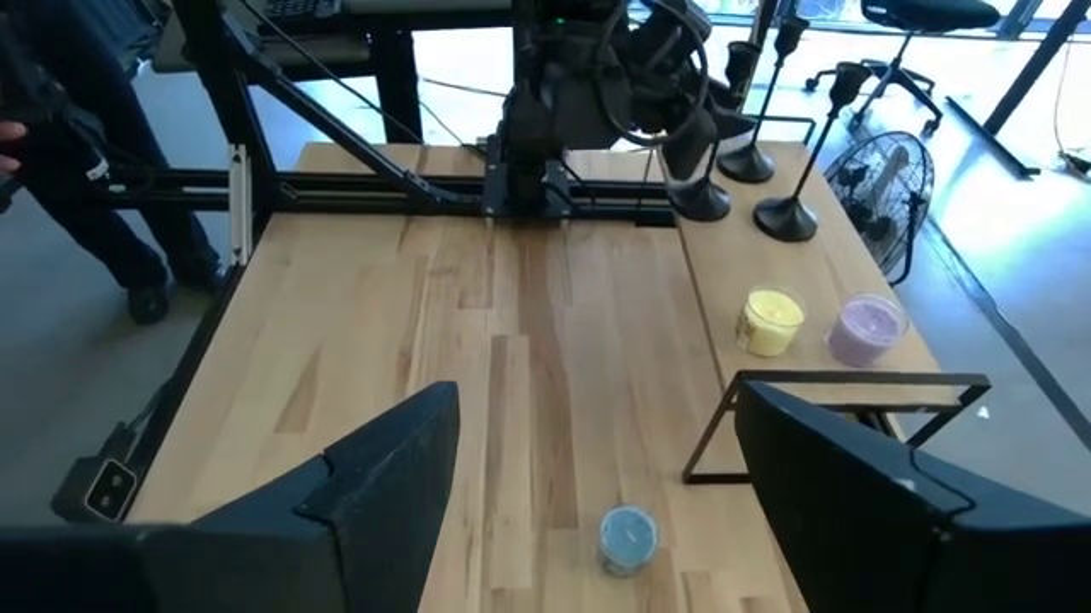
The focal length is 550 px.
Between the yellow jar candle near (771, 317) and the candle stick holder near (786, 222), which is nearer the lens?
The yellow jar candle.
